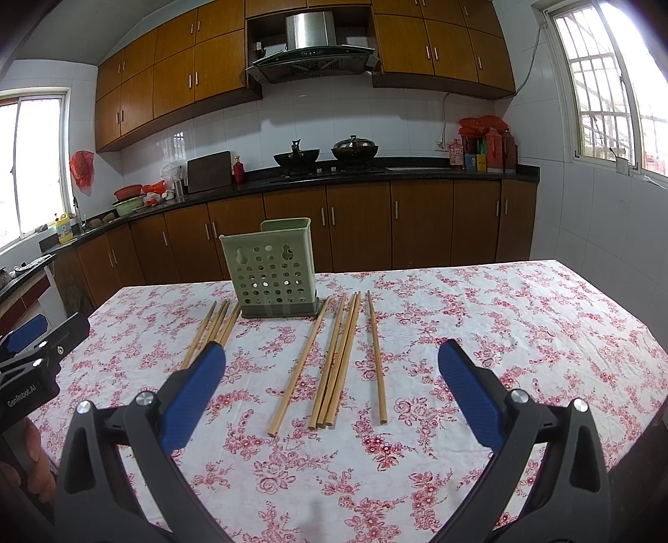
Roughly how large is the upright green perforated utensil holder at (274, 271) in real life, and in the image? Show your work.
Actual size: about 15.4 cm
Opposite edges: (264, 221), (275, 317)
Size in the image = sqrt((275 - 264)^2 + (317 - 221)^2) = 97 px
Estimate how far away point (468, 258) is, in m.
1.57
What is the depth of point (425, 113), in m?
1.67
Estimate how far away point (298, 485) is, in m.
0.16
